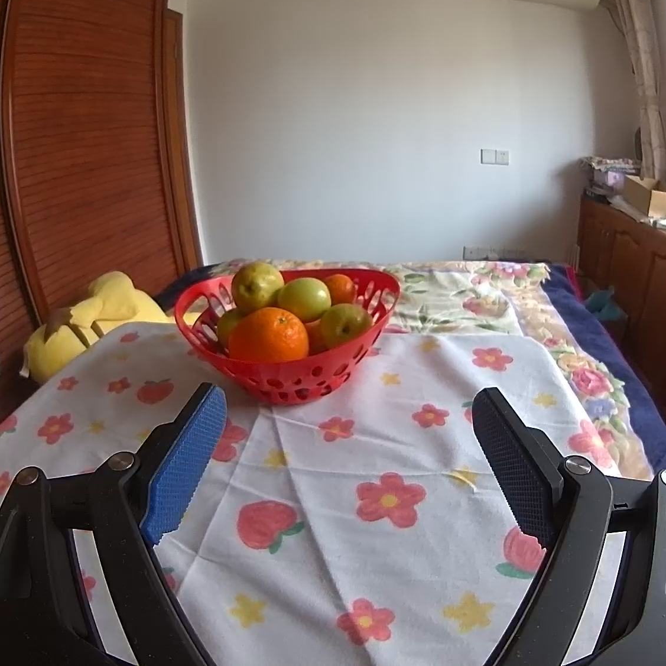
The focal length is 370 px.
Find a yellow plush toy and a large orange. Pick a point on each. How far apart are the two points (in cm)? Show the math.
Yellow plush toy: pixel (87, 324), depth ≈ 64.7 cm
Large orange: pixel (269, 335), depth ≈ 31.7 cm
Difference across the image ≈ 50.4 cm
Depth difference = 64.7 − 31.7 = 33.0 cm
Distance = √(difference across the image² + depth difference²) = √(50.4² + 33.0²) = 60.2 cm
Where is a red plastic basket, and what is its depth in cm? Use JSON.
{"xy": [294, 383], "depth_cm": 31.8}
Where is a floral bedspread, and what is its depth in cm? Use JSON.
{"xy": [477, 288], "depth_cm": 125.4}
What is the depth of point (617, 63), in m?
1.45
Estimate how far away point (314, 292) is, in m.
0.37
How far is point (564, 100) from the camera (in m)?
1.65
